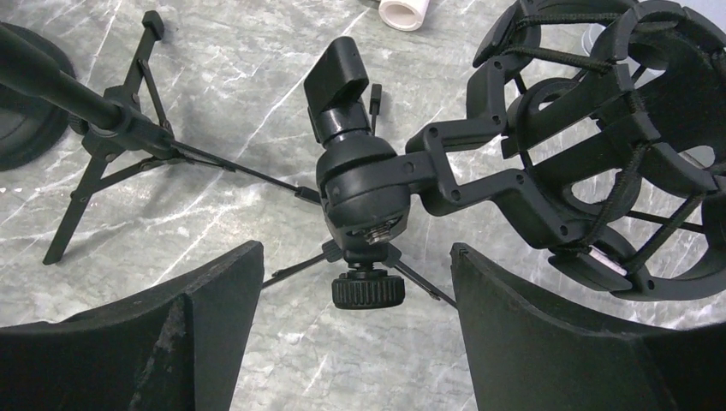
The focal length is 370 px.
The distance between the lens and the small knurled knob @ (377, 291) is 10.7 cm.
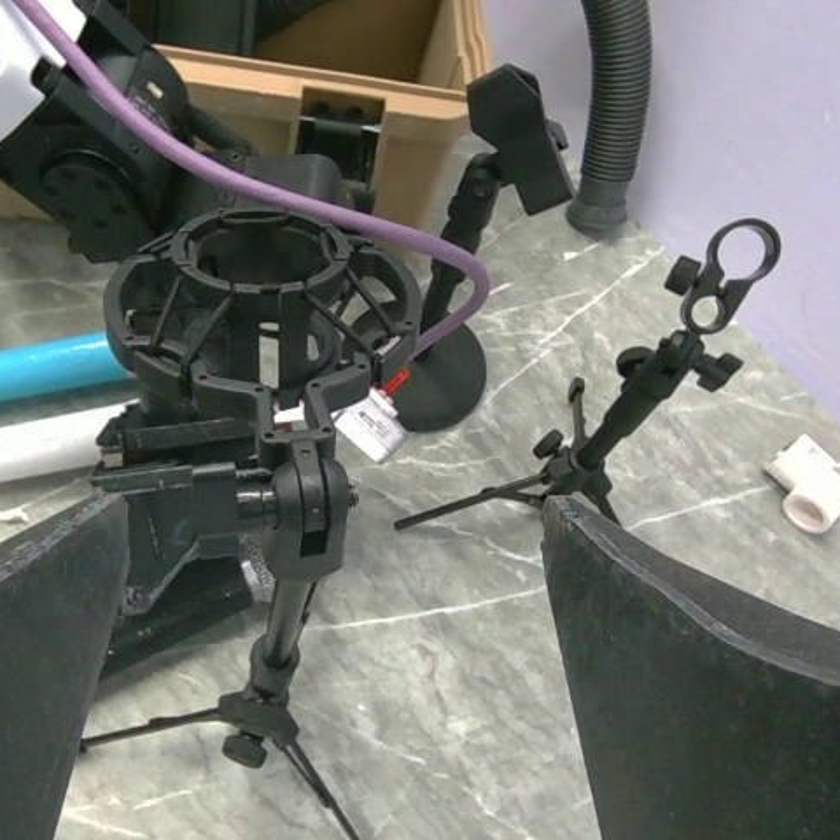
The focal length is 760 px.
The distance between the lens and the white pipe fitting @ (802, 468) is 54.6 cm.
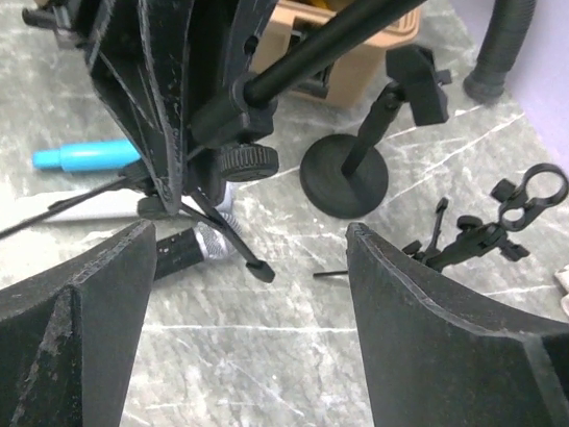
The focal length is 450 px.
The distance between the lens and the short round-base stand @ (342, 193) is 54.2 cm.
